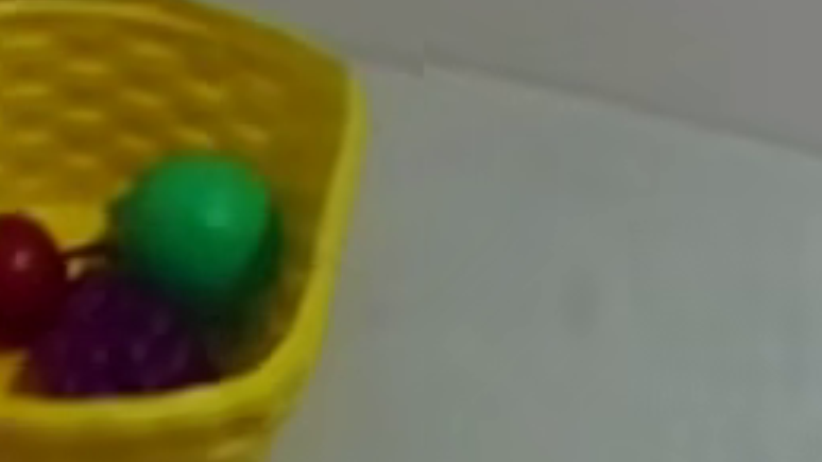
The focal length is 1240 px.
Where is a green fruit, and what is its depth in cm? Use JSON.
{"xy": [195, 227], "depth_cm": 44.1}
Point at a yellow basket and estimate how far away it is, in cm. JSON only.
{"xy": [39, 87], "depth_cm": 46.8}
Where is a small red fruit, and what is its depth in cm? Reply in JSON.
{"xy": [11, 259], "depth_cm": 43.1}
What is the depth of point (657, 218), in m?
0.603
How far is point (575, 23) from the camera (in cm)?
64.2
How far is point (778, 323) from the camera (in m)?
0.563
